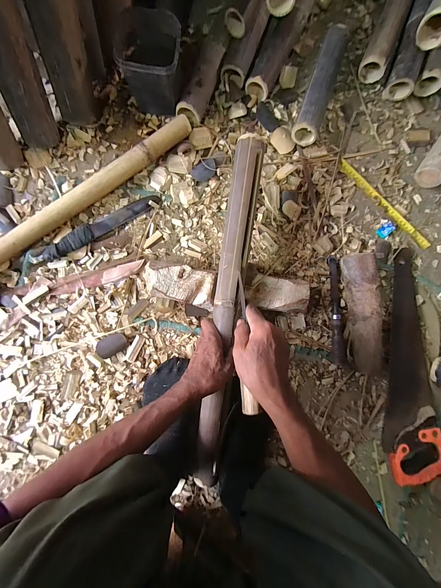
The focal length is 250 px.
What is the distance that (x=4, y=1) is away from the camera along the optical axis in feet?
1.142

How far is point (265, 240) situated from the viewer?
551 mm

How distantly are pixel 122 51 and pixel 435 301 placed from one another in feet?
2.739

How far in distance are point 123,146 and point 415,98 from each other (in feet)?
2.300

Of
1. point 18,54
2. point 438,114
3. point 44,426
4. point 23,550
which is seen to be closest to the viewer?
point 23,550

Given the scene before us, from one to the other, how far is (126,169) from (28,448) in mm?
594

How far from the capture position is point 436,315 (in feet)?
1.848

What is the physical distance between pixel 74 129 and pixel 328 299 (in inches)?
26.39

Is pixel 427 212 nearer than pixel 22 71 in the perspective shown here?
No

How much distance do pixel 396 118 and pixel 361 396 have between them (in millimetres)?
669

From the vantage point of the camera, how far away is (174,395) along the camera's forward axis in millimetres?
374

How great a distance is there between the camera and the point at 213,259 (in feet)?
1.801

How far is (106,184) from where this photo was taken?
1.667 feet

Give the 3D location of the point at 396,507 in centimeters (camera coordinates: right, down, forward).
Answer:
(37.9, 46.2, 53.3)

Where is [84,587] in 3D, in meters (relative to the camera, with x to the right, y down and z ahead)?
(-0.072, 0.156, 0.131)

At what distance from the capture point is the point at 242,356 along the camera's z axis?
0.350 metres

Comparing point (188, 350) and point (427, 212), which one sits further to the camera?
point (427, 212)

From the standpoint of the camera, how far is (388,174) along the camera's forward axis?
0.588 metres

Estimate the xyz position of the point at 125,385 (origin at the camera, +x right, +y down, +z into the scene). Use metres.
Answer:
(-0.197, 0.190, 0.513)

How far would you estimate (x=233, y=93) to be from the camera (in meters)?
0.559

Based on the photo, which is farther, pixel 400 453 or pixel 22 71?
pixel 400 453

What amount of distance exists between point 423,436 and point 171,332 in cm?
58.0

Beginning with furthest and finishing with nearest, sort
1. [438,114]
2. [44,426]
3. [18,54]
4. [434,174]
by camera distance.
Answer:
1. [438,114]
2. [434,174]
3. [44,426]
4. [18,54]
